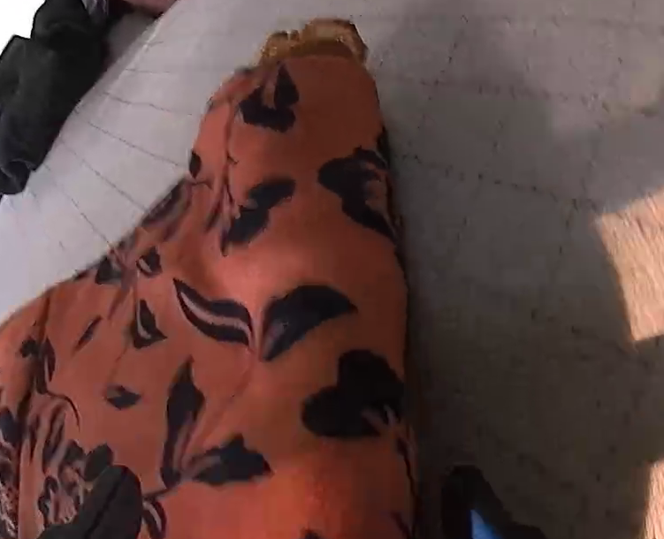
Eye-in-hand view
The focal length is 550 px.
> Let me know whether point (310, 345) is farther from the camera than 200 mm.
nope
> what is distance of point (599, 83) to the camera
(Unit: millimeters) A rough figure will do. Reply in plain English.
Point (599, 83) is at a depth of 147 mm.
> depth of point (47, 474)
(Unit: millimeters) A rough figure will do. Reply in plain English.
Point (47, 474) has a depth from the camera of 184 mm.
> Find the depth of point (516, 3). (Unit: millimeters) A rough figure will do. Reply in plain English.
Point (516, 3) lies at roughly 183 mm from the camera.
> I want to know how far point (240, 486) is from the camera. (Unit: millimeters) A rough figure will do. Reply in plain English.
In this image, the depth of point (240, 486) is roughly 105 mm.
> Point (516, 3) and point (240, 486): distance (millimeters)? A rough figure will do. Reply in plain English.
The vector from point (516, 3) to point (240, 486) has a length of 190 mm.
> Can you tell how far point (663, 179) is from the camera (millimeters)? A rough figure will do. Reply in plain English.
The image puts point (663, 179) at a depth of 124 mm.
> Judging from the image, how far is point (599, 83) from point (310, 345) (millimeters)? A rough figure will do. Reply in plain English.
Measured in 3D, the distance from point (599, 83) to point (310, 345) is 120 mm.
